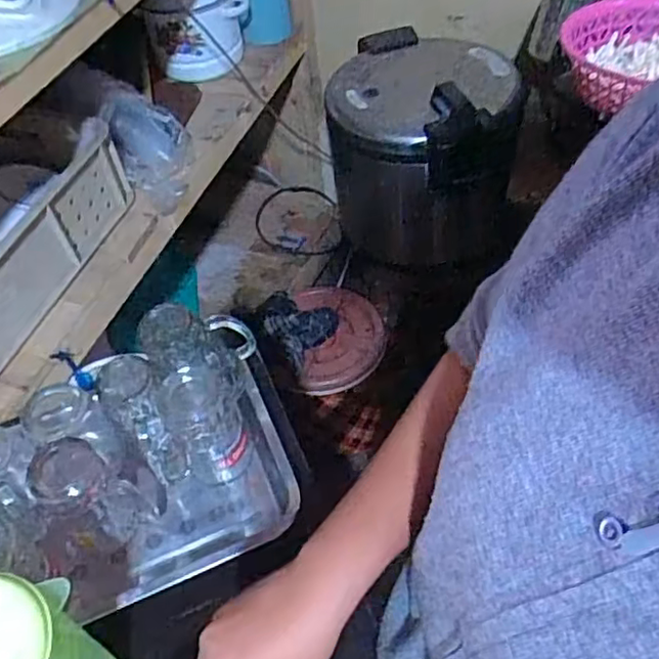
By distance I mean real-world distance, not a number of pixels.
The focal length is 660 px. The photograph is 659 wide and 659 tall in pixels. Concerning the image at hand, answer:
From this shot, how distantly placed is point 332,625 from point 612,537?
0.758ft

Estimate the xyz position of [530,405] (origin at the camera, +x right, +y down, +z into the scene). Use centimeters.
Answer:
(9.0, 3.4, 29.2)

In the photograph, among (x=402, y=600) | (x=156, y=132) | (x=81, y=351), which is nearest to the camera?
(x=402, y=600)

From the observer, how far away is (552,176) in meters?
1.023

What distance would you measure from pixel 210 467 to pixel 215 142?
726 millimetres

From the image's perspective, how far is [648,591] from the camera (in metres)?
0.225

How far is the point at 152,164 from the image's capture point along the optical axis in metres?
1.125

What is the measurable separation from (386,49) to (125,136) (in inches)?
24.33

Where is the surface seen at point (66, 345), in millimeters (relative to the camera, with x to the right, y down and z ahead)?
(-387, 23, 962)

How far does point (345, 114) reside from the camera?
4.104 feet

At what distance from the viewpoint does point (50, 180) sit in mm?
1008

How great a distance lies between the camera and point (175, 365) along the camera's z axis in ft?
2.205

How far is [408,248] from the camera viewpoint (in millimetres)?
1460

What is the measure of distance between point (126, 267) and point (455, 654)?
0.873 m

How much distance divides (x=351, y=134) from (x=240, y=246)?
61.6 cm

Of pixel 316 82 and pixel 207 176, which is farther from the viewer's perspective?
pixel 316 82

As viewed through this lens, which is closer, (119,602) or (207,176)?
(119,602)

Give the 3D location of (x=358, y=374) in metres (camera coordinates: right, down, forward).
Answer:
(0.061, 0.093, 1.377)

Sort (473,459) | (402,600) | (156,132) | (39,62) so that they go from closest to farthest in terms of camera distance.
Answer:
(473,459)
(402,600)
(39,62)
(156,132)

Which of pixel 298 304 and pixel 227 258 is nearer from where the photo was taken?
pixel 298 304

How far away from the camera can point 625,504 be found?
0.788 ft

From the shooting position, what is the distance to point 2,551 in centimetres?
57.7

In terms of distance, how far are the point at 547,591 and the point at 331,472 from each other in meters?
1.289
